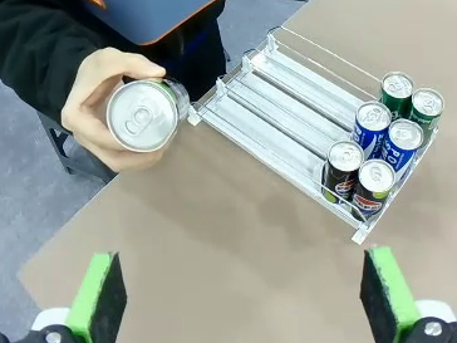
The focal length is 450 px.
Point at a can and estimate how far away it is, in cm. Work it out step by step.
Position in the image: (344, 161)
Opposite edges: (324, 165), (355, 177)
Size in the image = √((355 - 324)² + (177 - 165)²) = 33 px
Real size ≈ 4.7 cm
Distance from the camera = focal length × real size / size in the image = 450 × 4.7 / 33 = 64.1 cm
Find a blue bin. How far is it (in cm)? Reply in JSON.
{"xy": [139, 8], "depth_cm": 53.4}
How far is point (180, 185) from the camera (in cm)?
75.3
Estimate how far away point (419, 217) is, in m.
0.69
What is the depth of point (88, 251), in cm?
69.2
